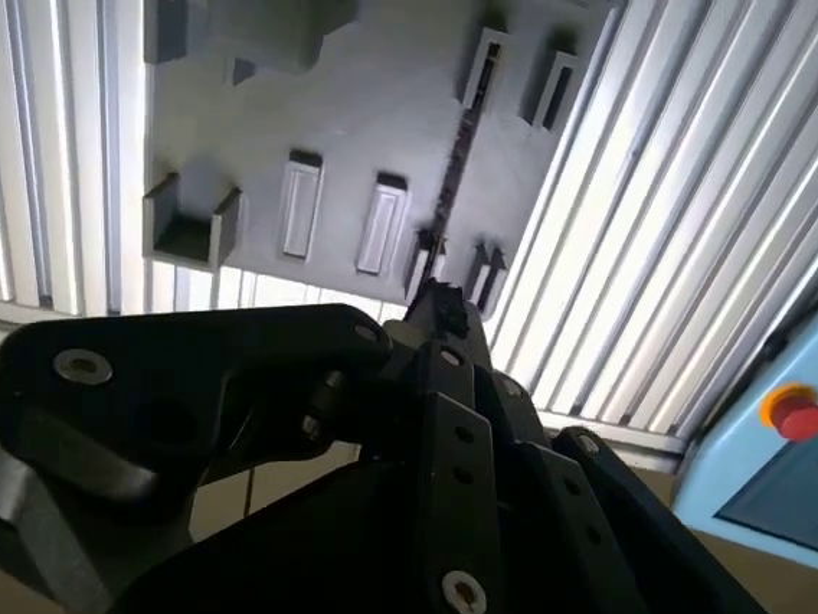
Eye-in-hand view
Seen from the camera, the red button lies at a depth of 35.3 cm.
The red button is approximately 3.1 cm in width.
